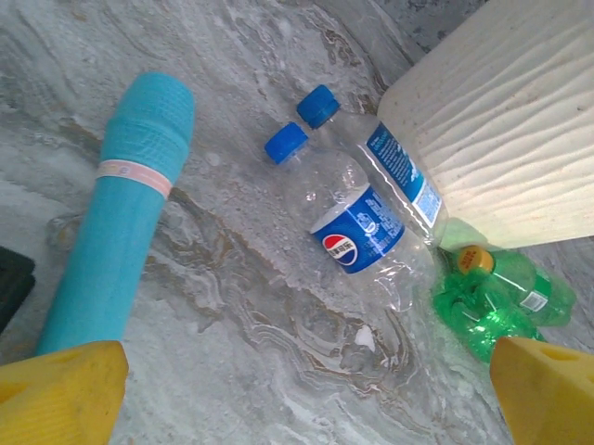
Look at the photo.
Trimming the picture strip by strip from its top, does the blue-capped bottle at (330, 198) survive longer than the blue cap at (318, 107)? yes
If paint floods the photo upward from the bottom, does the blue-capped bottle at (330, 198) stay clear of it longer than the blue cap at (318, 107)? no
